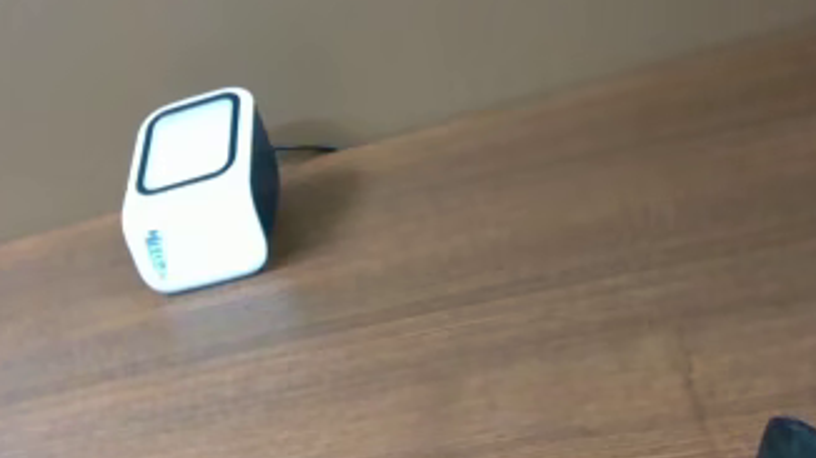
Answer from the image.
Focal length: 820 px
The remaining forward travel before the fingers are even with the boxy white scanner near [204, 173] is 39.4 centimetres.
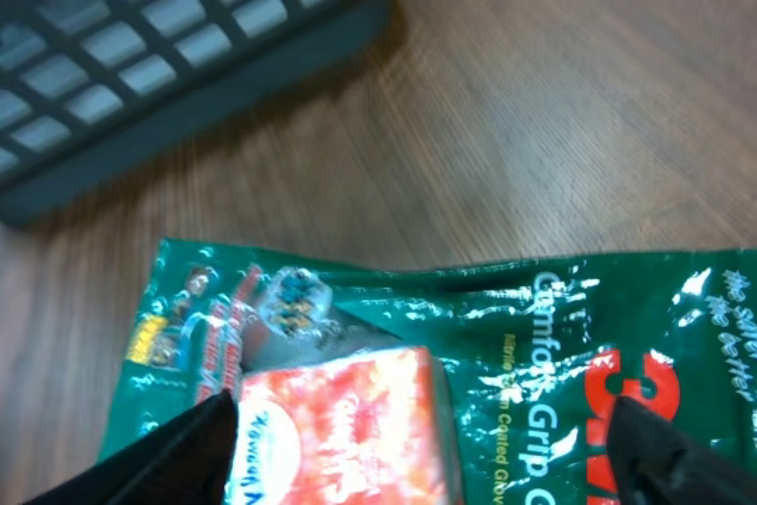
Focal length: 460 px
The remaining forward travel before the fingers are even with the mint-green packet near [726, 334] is 6.0 centimetres.
